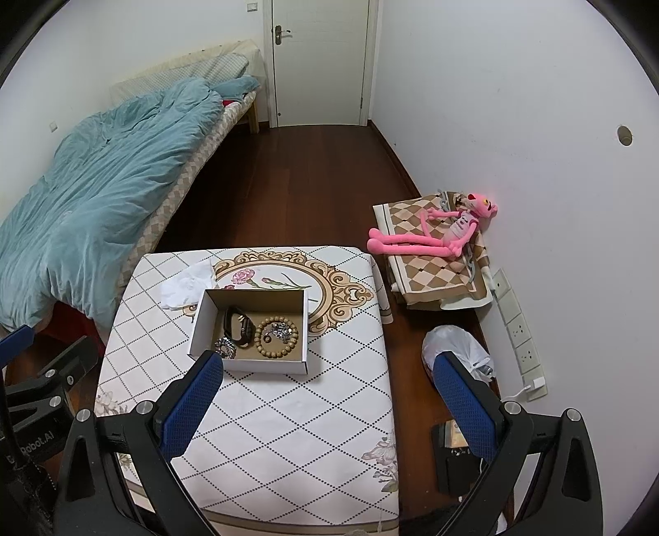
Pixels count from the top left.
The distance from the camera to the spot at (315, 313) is 17.9 in.
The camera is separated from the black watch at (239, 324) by 17.1 in.
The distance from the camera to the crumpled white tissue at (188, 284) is 18.6 in.
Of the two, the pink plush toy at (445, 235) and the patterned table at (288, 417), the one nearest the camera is the patterned table.
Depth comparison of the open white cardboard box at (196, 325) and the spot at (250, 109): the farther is the spot at (250, 109).
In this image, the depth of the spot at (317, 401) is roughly 14.3 in.
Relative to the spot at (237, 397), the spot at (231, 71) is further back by 40.8 in.
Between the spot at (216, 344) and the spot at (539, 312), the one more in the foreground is the spot at (216, 344).
